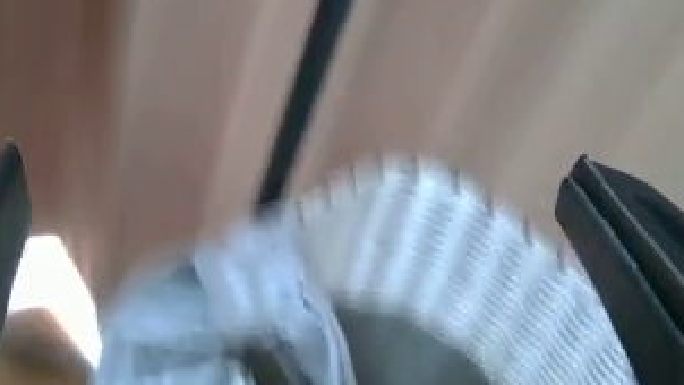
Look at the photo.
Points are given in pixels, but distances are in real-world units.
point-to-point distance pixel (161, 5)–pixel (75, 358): 433 mm
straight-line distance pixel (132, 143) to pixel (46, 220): 169 mm
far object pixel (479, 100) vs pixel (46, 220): Pixel (46, 220)
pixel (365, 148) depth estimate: 782 mm
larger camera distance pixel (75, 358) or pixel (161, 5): Pixel (75, 358)
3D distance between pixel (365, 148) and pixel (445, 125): 83 mm
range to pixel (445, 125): 770 mm
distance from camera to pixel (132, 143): 820 mm
